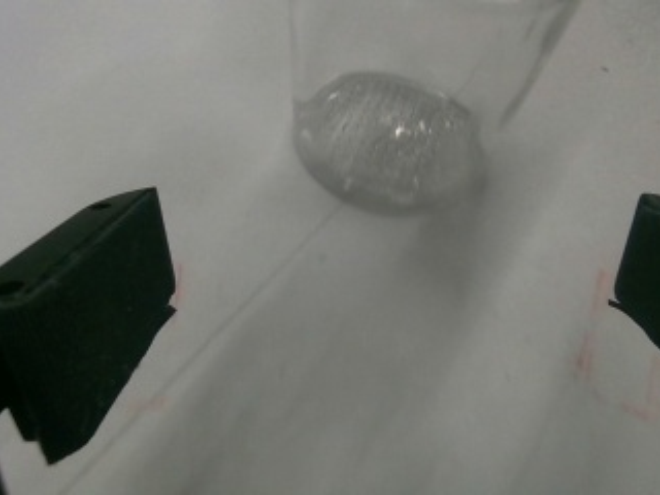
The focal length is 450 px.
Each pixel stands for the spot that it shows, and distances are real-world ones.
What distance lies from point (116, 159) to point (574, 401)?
0.556 ft

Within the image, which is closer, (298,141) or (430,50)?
(298,141)

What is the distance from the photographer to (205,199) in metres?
0.16

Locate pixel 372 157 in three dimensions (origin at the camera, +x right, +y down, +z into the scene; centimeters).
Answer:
(1.6, -3.4, 16.7)

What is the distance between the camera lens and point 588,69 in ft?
0.64

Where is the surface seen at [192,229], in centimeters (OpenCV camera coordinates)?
(-4.4, -0.6, 15.0)

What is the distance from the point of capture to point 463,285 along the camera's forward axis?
0.472ft

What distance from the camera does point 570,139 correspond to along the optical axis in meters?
0.18

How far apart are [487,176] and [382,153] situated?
41mm

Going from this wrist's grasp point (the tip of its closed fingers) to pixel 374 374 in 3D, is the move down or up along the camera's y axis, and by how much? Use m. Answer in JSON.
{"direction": "down", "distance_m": 0.042}

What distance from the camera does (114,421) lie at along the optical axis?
12.3 cm

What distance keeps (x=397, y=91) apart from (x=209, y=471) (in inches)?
5.92

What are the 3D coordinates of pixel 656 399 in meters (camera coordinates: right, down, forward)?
(0.100, 0.047, 0.128)

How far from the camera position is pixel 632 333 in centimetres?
13.8

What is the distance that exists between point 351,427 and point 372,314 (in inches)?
1.32

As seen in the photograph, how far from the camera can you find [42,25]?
0.628 feet

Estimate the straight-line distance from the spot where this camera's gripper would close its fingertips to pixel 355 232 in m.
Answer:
0.04

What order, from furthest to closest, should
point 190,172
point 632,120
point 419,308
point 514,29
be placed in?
point 514,29 > point 632,120 > point 190,172 > point 419,308

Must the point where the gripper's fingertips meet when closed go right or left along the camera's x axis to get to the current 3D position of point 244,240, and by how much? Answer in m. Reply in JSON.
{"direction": "left", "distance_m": 0.041}

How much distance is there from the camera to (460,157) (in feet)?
0.55

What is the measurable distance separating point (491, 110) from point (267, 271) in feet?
0.38

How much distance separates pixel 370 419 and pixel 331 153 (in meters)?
0.09

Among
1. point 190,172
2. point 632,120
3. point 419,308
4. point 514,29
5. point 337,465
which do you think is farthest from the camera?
point 514,29

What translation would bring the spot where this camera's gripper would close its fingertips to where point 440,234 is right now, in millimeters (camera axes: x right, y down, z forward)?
(25, 0, 46)

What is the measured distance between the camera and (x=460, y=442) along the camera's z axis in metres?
0.12

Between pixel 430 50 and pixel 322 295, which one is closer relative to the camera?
pixel 322 295
